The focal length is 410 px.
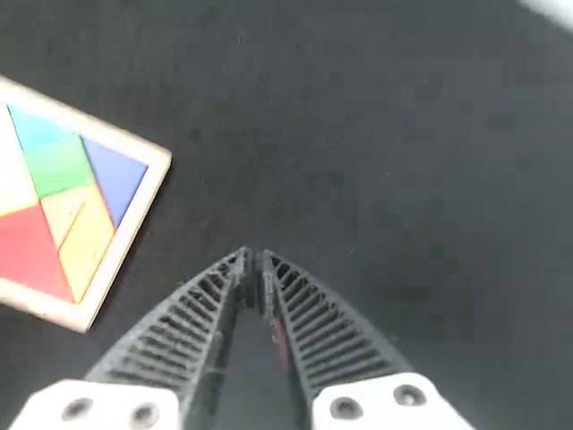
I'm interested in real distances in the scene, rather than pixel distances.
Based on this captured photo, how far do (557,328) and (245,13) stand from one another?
0.35m

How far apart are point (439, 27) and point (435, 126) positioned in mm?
95

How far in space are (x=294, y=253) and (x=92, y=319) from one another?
136 millimetres

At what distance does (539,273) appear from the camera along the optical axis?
0.32 meters

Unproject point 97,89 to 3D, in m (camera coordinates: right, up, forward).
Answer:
(-0.129, 0.084, 0.287)

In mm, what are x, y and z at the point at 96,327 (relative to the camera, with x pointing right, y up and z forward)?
(-115, -74, 254)

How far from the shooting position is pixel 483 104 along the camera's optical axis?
349 mm

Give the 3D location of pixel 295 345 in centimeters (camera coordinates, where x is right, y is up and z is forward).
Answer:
(0.3, -3.1, 9.1)

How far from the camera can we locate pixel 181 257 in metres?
0.27

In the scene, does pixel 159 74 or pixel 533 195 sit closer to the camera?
pixel 159 74

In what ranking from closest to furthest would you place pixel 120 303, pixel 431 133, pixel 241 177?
pixel 120 303 < pixel 241 177 < pixel 431 133

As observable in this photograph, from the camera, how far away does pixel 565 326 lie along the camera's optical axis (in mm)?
318

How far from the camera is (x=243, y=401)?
261mm

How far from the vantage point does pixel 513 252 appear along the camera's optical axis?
1.062 ft

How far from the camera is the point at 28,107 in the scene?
0.894 feet

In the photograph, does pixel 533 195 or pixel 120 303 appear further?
pixel 533 195

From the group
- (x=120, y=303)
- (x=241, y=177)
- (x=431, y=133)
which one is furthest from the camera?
(x=431, y=133)

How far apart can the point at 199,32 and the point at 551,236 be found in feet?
1.07

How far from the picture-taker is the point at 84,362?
24.8 cm

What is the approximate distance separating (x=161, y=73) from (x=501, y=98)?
28.4cm

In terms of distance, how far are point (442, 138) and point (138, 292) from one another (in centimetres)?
26.0

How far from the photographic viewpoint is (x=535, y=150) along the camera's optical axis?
349 mm
